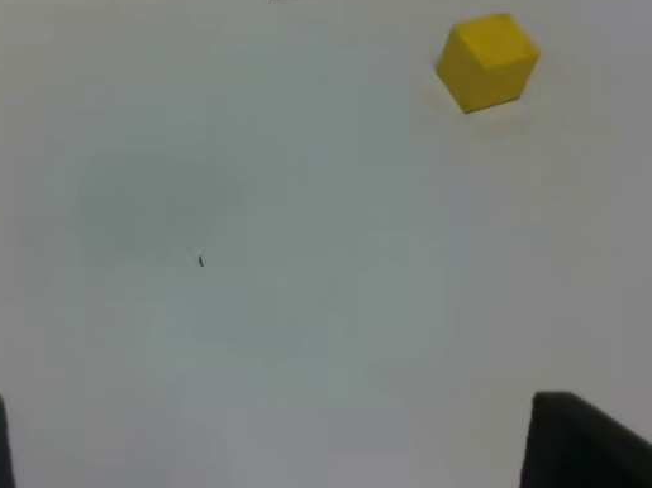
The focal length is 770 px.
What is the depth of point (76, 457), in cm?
35.0
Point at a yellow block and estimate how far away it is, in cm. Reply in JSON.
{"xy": [488, 61], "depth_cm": 44.8}
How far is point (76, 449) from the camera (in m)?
0.352
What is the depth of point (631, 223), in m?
0.435
